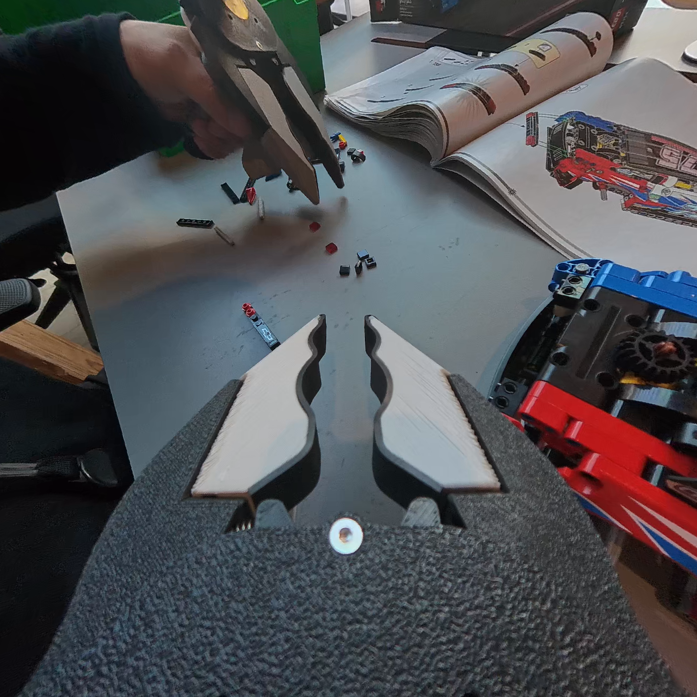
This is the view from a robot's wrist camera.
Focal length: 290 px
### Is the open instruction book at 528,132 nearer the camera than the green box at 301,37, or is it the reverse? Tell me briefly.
the open instruction book

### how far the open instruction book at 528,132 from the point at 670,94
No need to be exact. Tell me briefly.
Approximately 12 cm.

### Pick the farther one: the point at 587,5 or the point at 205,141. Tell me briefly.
Probably the point at 587,5.

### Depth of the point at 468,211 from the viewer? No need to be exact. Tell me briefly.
The depth is 25 cm.

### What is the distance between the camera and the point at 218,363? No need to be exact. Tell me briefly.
About 22 cm from the camera.

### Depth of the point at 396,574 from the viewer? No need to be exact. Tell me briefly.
5 cm or so.

